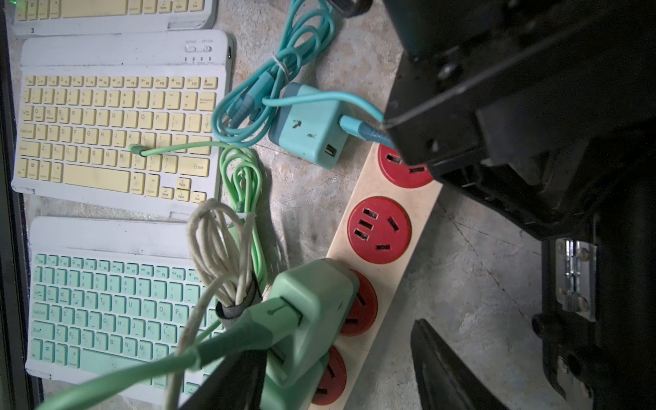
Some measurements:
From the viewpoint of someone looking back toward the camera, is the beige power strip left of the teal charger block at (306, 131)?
yes

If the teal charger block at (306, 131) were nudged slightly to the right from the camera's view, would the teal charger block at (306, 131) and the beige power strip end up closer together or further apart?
closer together

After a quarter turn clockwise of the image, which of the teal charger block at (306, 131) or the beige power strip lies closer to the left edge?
the beige power strip

